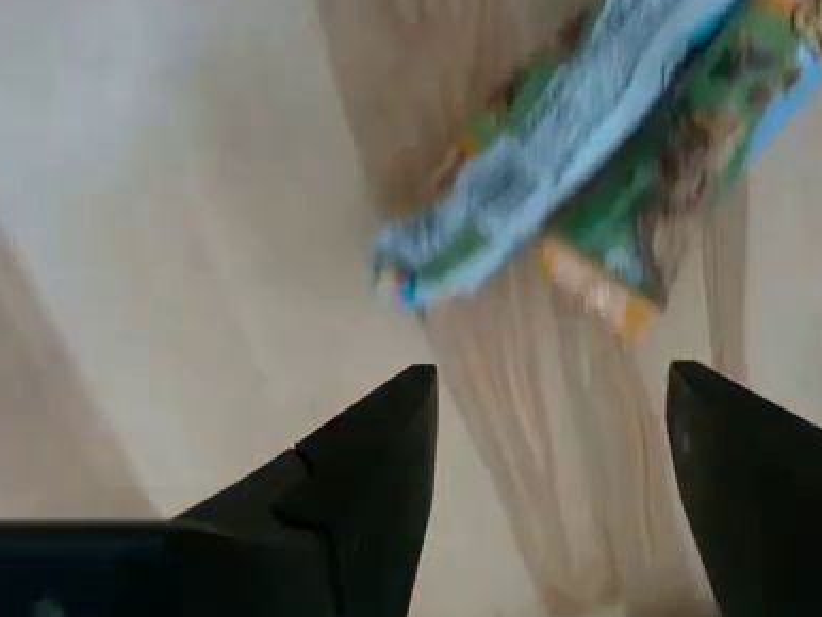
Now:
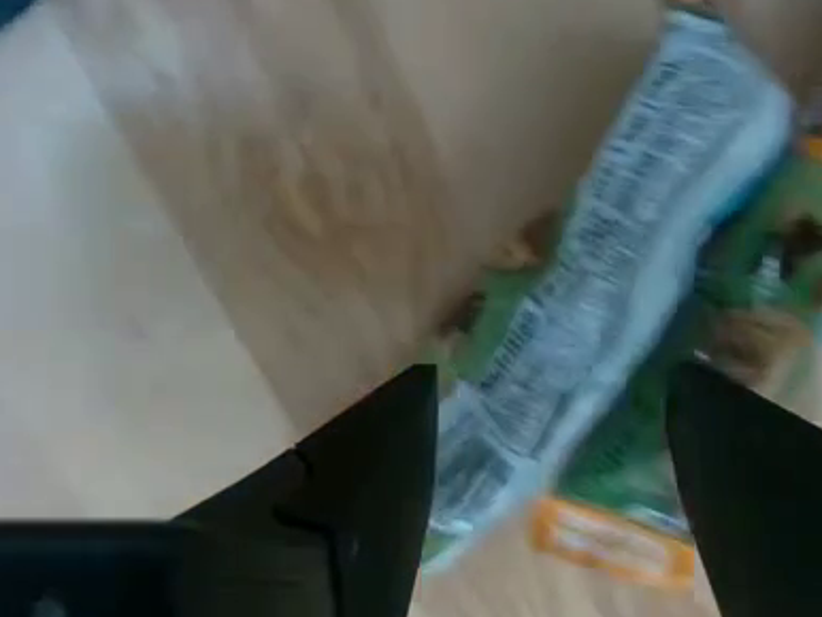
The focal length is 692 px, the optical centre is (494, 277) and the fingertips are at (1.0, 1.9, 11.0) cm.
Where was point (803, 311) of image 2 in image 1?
[745, 102]
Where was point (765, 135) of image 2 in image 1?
out of view
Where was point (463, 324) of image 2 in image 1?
[506, 98]
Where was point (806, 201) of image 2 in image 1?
[754, 30]
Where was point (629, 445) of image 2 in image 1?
[611, 206]
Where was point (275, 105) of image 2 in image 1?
out of view
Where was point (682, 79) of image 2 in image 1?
out of view
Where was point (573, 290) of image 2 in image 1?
[587, 78]
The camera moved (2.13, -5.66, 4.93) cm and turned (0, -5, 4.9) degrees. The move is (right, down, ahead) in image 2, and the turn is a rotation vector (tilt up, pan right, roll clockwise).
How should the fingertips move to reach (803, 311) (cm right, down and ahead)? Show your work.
Match in image 1: (745, 102)
Lens distortion: small
With the camera's turn undone = (745, 102) rotated by (0, 5, -4.9) degrees = (799, 72)
Parallax in y = 72 - 311 = -239 px
Pixels from centre = 72 - 277 = -205 px
Depth = (focal length * move down - pixels from centre * move ahead) / parallax = (692 * (-5.66) - (-205) * 4.93) / (-239) = (-3916.72 - (-1010.65)) / (-239) = -2906.07 / (-239) = 12.2 cm
Right of the camera = (x - centre x) * depth / focal length = (803 - 494) * 12.2 / 692 = 5.4 cm
Down from the camera = (y - centre y) * depth / focal length = (311 - 277) * 12.2 / 692 = 0.6 cm
Offset = (right, down, depth) - fingertips = (5.4, 0.6, 12.2) - (1.0, 1.9, 11.0) = (4.4, -1.3, 1.2) cm
Between the fingers? no
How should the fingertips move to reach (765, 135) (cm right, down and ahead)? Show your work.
Match in image 1: out of view, so can't triangulate
Depth by eye ~ 10.7 cm
Right of the camera = (x - centre x) * depth / focal length = (765 - 494) * 10.7 / 692 = 4.2 cm
Down from the camera = (y - centre y) * depth / focal length = (135 - 277) * 10.7 / 692 = -2.2 cm
Offset = (right, down, depth) - fingertips = (4.2, -2.2, 10.7) - (1.0, 1.9, 11.0) = (3.2, -4.1, -0.3) cm
Between the fingers? no
